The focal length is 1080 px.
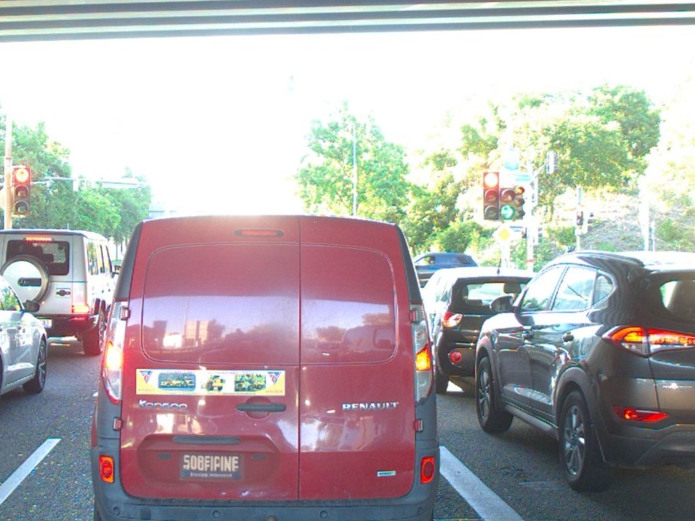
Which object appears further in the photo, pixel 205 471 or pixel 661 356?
pixel 661 356

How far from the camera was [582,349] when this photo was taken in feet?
25.8

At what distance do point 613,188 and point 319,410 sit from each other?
7280 centimetres

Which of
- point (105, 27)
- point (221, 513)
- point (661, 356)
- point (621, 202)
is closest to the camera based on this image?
point (221, 513)

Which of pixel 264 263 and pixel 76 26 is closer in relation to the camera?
pixel 264 263

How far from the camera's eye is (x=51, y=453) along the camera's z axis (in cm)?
871

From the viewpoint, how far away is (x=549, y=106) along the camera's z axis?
73.2 m

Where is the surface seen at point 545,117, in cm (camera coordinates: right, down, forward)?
(1269, -873, 7040)

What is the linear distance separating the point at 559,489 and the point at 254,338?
3446 mm

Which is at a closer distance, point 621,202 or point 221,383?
point 221,383

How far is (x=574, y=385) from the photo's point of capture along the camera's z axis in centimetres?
787

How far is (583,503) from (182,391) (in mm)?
3474

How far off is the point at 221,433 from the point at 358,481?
0.68 m

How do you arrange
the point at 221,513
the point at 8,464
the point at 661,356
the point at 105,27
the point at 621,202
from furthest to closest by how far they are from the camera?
the point at 621,202 → the point at 105,27 → the point at 8,464 → the point at 661,356 → the point at 221,513

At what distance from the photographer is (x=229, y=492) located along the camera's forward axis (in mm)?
5009

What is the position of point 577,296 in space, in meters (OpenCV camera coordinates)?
(1.50, 0.23, 7.19)

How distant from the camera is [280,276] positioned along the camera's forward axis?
5.08 m

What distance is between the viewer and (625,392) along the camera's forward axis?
712cm

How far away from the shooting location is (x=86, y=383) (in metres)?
13.5

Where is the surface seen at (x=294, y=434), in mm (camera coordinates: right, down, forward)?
(-252, 777, 5025)

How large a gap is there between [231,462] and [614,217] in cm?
6887

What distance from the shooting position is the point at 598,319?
7934 mm

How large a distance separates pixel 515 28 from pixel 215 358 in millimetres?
14669
